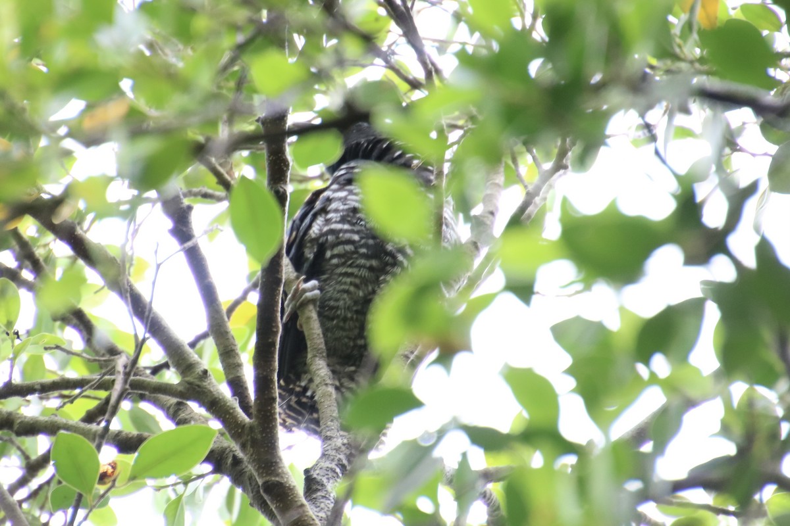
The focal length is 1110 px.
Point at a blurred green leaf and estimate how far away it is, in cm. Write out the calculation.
Pixel: (419, 308)
Edge pixels: (382, 358), (461, 250)
Size in pixels = sqrt((461 - 382)**2 + (358 - 250)**2) = 134 px
Actual size ~ 5.9 cm
Depth = focal length * actual size / size in pixels = 1110 * 5.9 / 134 = 48.9 cm
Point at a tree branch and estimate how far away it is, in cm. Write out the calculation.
Pixel: (141, 311)
Edge pixels: (39, 198), (245, 434)
Size in pixels = sqrt((245 - 39)**2 + (434 - 198)**2) = 313 px
Actual size ~ 24.1 cm
Depth = focal length * actual size / size in pixels = 1110 * 24.1 / 313 = 85.5 cm
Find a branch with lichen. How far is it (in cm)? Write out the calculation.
Pixel: (209, 300)
Edge pixels: (173, 196), (250, 415)
Size in pixels = sqrt((250 - 173)**2 + (415 - 196)**2) = 232 px
Actual size ~ 19.1 cm
Depth = focal length * actual size / size in pixels = 1110 * 19.1 / 232 = 91.4 cm
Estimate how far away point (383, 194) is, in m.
0.485
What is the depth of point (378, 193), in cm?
48.5
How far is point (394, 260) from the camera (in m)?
1.278
